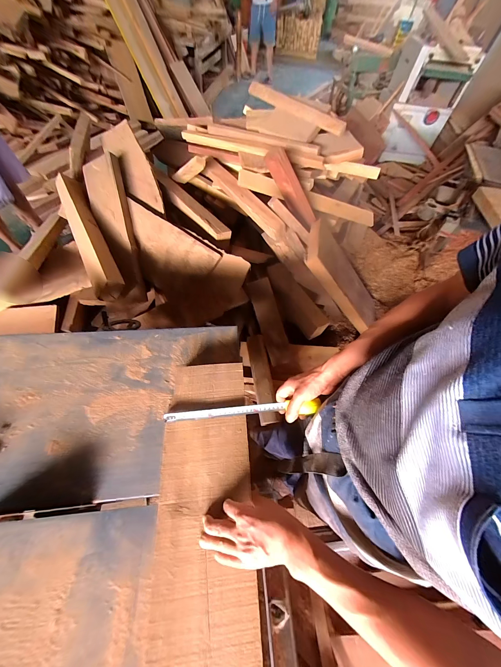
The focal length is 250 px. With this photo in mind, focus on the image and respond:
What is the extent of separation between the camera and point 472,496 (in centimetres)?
18.4

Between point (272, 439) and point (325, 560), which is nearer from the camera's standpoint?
point (325, 560)

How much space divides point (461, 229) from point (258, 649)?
1900 mm

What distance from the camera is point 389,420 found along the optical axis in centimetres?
27.9

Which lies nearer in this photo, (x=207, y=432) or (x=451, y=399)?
(x=451, y=399)

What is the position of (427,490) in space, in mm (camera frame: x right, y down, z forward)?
(162, 143, 224)

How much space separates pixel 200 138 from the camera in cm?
140.0

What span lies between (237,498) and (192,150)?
1.801 metres

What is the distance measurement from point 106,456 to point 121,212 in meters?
1.082

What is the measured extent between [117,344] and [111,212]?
83.9cm

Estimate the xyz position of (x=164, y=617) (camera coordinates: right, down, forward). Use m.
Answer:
(-0.134, 0.444, 0.383)

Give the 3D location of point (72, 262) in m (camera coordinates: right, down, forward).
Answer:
(-0.813, -0.327, 1.121)

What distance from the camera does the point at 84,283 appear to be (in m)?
1.103

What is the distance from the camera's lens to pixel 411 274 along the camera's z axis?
5.305ft

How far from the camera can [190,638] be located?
1.217 feet

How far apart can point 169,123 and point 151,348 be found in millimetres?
1868

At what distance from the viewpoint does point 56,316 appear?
1.063 m

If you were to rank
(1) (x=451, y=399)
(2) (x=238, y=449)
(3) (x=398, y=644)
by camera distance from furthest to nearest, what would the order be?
(2) (x=238, y=449) → (3) (x=398, y=644) → (1) (x=451, y=399)

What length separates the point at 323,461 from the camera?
380 millimetres

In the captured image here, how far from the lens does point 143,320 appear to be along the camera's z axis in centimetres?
113.4

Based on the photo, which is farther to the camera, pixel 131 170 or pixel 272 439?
pixel 131 170

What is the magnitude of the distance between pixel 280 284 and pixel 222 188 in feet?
2.163

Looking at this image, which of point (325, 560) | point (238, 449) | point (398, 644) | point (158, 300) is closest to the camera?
point (398, 644)
